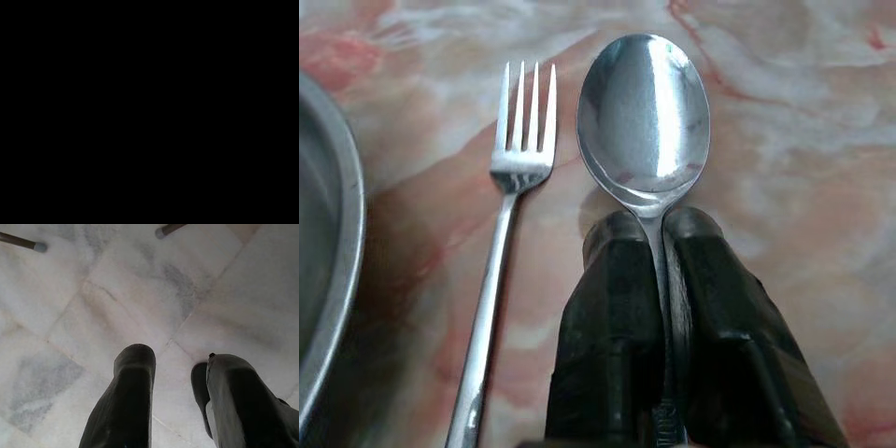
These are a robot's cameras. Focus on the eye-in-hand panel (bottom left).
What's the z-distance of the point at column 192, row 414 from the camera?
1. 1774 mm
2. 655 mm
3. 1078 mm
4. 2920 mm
2
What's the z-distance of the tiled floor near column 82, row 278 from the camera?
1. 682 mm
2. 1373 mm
1
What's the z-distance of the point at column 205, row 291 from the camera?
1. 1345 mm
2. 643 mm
2
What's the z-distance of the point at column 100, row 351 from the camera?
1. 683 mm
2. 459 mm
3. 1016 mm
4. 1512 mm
1
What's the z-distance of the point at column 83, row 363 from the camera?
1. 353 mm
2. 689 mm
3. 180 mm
2
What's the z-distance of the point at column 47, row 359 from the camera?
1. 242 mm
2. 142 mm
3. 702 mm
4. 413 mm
3
